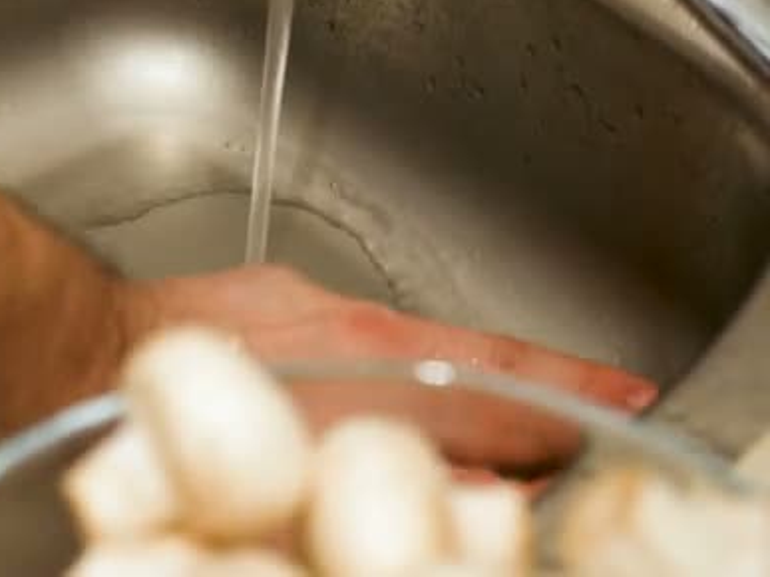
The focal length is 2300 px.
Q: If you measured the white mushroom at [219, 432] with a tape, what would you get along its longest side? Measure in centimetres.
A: Somewhere around 4.6 centimetres.
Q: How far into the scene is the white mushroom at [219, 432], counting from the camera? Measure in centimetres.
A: 46.9 centimetres or so.
